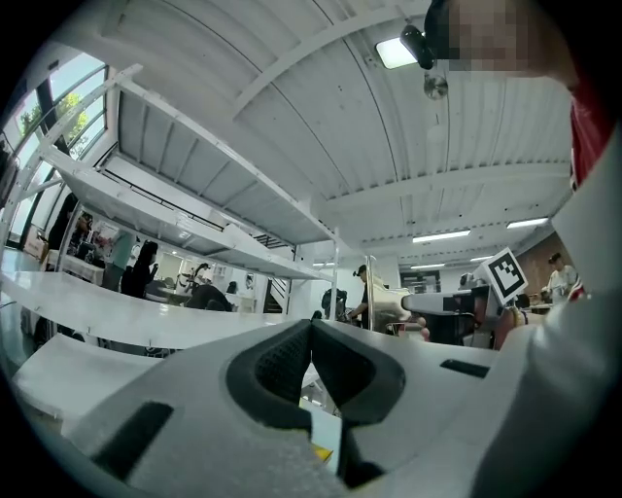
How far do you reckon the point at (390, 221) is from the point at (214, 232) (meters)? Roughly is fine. 3.25 m or so.
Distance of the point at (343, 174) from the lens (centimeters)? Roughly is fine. Its depth is about 196 cm.
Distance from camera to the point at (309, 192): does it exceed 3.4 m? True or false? false
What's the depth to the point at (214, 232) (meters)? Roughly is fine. 0.53 m.
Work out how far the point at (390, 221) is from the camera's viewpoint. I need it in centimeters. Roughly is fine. Looks like 293 cm.
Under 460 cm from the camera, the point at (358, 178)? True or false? true
